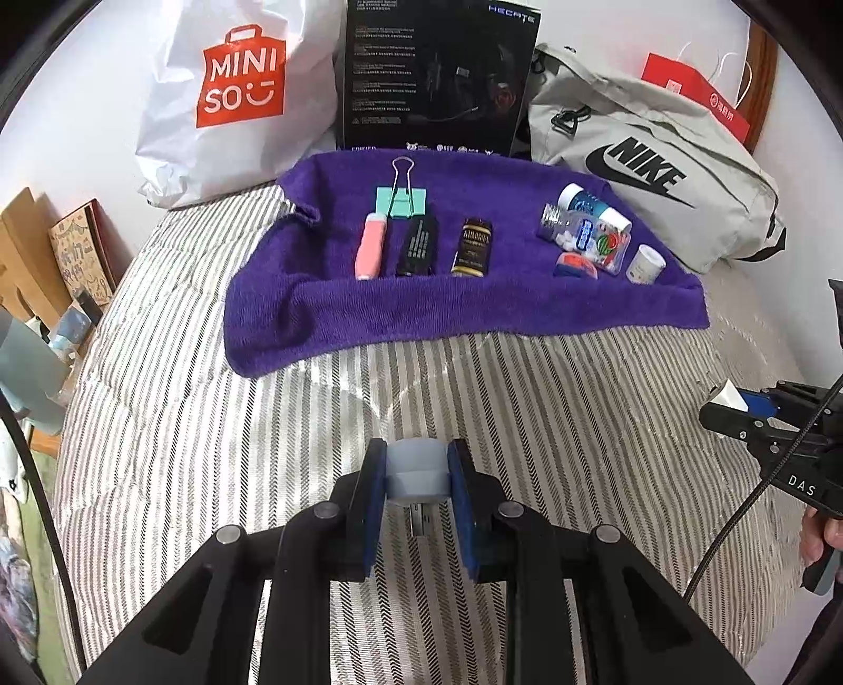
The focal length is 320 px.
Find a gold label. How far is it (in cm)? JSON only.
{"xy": [472, 247], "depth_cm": 21.9}
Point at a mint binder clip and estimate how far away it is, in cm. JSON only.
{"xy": [401, 198], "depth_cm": 24.3}
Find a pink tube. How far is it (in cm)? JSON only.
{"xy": [370, 244], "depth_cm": 20.9}
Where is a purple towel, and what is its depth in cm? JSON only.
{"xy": [421, 311], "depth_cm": 17.2}
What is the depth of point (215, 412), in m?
0.151
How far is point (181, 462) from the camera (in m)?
0.133
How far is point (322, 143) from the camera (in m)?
0.293
